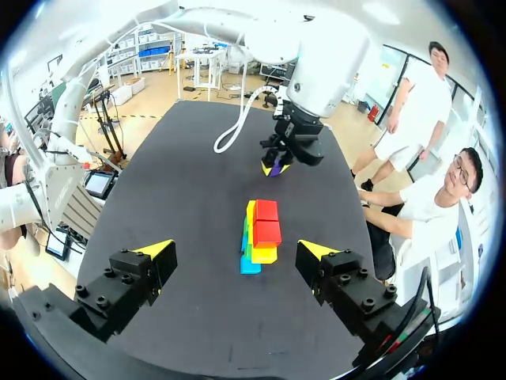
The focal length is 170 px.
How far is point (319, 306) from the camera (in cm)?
23.0
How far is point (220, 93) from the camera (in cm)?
236.1
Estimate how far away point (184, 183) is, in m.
0.371
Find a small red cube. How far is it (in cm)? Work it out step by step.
Position in the image: (266, 229)
Opposite edges: (253, 234), (281, 234)
Size in pixels = 281 - 253 = 28 px
Actual size ≈ 3.5 cm
Distance from the camera = focal length · actual size / size in pixels = 170 · 3.5 / 28 = 21.2 cm
